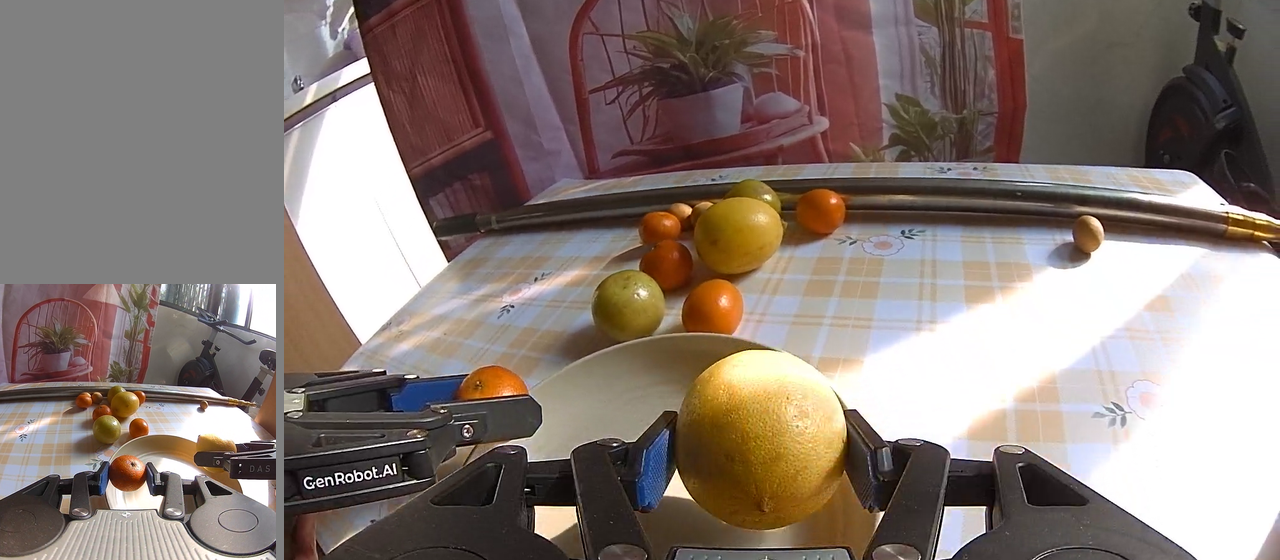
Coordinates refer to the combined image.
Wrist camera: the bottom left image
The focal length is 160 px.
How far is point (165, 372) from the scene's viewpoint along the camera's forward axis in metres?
1.57

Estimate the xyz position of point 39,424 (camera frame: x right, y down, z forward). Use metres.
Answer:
(-0.189, 0.003, 0.266)

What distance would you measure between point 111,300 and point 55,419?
70.0 centimetres

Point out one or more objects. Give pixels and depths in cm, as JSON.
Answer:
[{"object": "long metal pole", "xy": [44, 392], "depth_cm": 34.0}, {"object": "white plate", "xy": [172, 447], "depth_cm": 26.3}, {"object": "checked cloth", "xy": [13, 433], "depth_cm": 22.7}]

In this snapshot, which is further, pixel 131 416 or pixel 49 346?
pixel 49 346

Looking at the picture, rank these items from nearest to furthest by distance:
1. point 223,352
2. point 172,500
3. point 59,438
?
point 172,500, point 59,438, point 223,352

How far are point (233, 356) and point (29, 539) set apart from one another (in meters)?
1.58

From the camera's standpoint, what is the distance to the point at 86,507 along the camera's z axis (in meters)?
0.06

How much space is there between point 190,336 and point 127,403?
5.011 feet

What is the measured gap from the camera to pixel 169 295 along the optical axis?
124.8 centimetres

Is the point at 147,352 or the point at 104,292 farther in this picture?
the point at 147,352

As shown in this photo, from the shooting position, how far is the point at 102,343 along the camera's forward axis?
752mm

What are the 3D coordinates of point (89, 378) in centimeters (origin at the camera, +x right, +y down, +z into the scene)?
(-25.7, -23.2, 79.7)

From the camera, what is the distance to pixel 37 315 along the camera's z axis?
0.41m

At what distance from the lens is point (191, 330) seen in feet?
4.58

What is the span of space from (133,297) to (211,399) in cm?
72.4

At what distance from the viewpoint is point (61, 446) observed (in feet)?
0.76

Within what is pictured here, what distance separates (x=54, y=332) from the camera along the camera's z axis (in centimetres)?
51.3
